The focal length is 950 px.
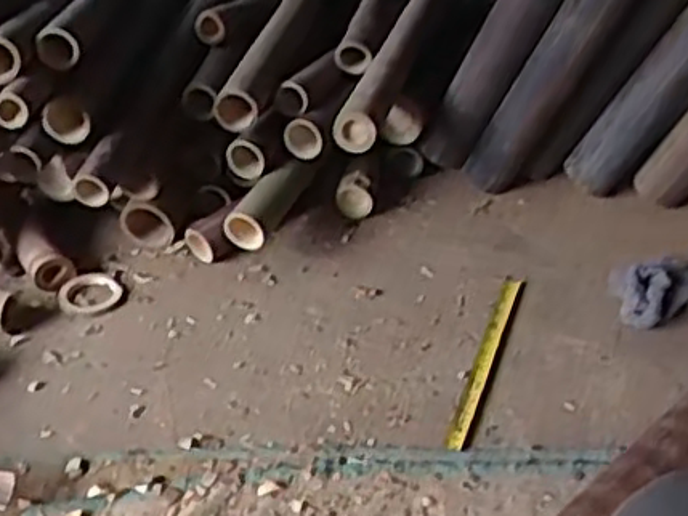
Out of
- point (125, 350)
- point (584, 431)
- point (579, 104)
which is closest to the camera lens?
point (584, 431)

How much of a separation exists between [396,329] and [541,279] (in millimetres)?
205

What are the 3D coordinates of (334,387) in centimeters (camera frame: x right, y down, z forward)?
(-1.1, 14.2, 105.2)

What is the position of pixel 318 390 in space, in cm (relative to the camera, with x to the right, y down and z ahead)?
(-2.8, 14.6, 105.1)

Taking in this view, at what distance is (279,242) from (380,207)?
0.150m

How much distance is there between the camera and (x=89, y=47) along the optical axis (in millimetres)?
1119

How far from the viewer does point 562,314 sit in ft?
3.727

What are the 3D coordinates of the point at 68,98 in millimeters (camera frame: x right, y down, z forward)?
(-321, -186, 1119)

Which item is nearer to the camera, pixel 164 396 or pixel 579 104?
pixel 164 396

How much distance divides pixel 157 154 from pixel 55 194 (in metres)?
0.138

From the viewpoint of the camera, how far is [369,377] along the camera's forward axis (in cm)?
106.0

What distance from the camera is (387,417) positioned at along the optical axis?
1019mm

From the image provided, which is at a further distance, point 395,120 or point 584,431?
point 395,120

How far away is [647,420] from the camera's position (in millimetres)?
1013

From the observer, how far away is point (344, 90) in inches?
51.73

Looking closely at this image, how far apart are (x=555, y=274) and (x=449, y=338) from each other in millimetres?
193

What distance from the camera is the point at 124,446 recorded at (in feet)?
3.269

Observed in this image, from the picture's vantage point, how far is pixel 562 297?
1.164m

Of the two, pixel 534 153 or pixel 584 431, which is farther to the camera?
pixel 534 153

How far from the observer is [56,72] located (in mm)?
1111

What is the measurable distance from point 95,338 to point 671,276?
68.2cm

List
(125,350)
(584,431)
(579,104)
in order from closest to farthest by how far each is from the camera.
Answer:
1. (584,431)
2. (125,350)
3. (579,104)

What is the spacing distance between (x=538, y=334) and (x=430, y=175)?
0.333 meters
